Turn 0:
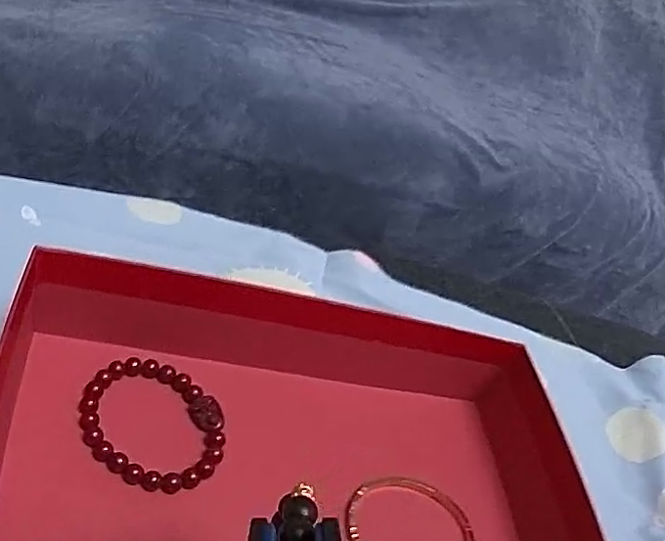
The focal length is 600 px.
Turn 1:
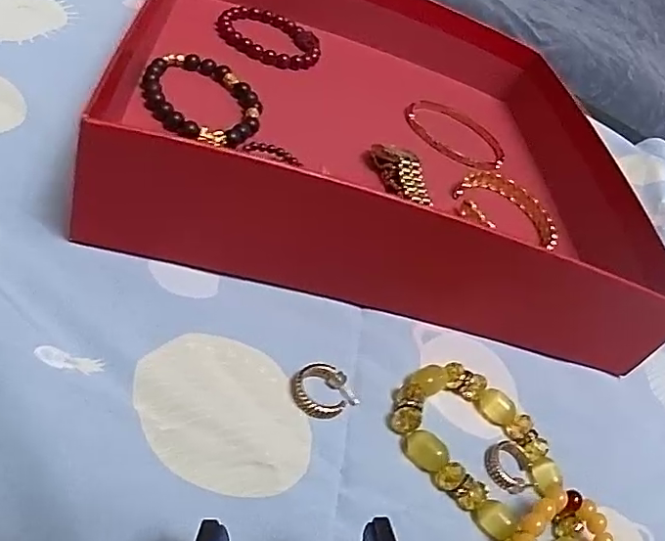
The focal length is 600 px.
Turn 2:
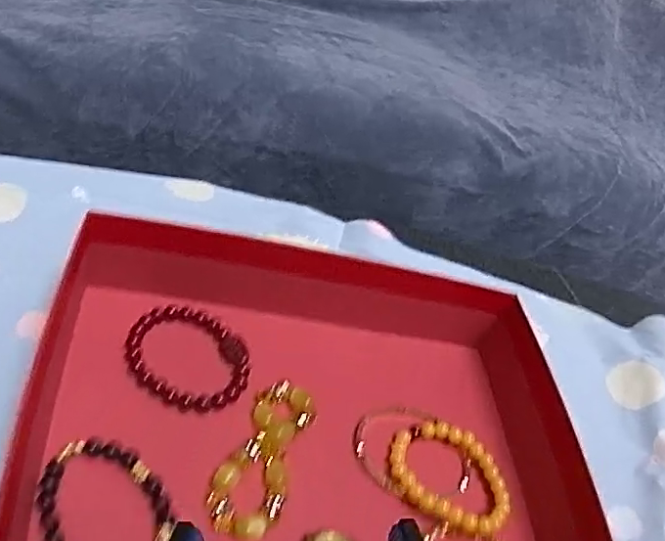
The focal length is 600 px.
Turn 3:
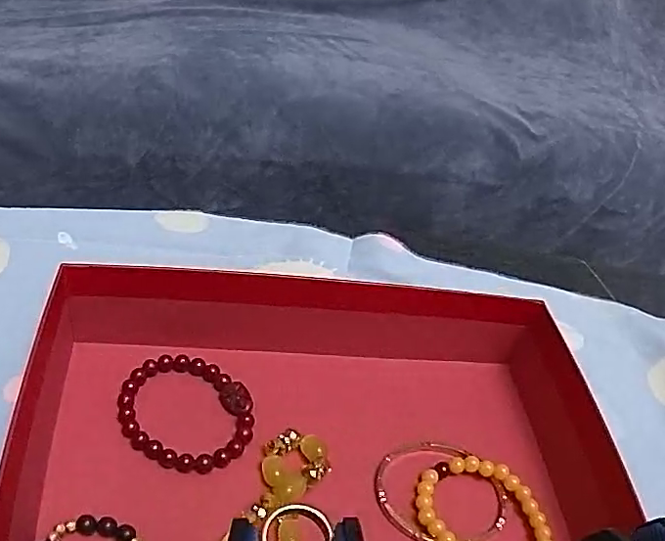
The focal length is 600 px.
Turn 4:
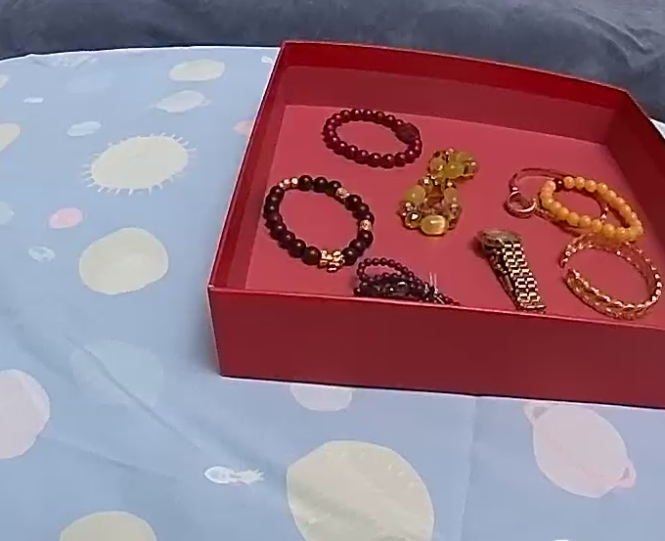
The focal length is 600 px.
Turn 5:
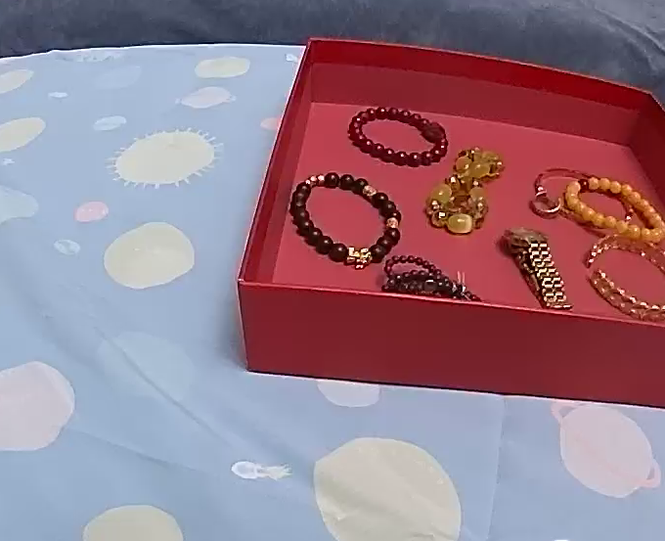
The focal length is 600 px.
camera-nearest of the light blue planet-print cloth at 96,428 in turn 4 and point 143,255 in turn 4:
light blue planet-print cloth at 96,428 in turn 4
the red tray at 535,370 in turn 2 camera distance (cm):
31
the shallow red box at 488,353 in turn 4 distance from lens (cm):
22
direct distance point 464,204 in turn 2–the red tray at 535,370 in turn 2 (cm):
62
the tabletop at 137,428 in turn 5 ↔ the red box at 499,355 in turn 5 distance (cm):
14
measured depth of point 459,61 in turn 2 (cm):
105
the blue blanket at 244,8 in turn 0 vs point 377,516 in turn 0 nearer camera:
point 377,516 in turn 0
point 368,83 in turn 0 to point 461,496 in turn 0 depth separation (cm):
56
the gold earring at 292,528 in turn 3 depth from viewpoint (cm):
22
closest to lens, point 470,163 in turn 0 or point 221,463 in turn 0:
point 221,463 in turn 0
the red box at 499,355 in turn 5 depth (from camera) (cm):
22
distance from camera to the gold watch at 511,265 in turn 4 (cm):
28
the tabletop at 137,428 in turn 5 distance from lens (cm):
21
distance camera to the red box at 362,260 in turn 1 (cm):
20
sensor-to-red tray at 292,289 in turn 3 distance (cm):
28
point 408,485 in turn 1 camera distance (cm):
17
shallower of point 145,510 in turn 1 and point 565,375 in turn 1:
point 145,510 in turn 1
